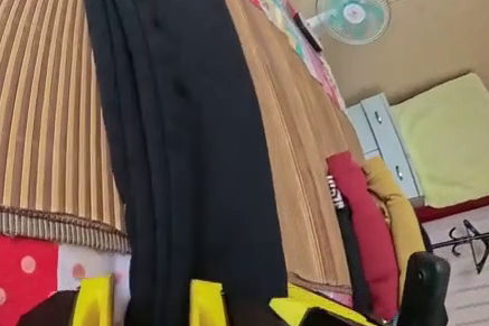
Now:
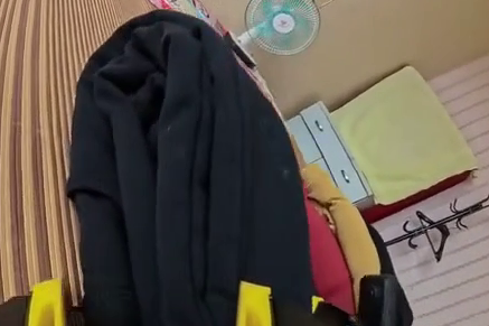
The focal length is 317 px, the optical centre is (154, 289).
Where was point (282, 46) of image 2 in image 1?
[351, 35]
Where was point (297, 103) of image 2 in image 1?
[359, 92]
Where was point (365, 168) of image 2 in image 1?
[419, 168]
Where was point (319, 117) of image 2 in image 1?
[379, 109]
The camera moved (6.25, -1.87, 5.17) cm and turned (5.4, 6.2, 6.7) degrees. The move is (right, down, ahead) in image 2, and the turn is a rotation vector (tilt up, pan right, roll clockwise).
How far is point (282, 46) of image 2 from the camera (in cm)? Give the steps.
In image 1: (351, 35)
Lens distortion: too large to triangulate
Depth ≈ 132.4 cm
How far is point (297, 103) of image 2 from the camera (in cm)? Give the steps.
In image 1: (359, 92)
Lens distortion: too large to triangulate
Depth ≈ 224.0 cm
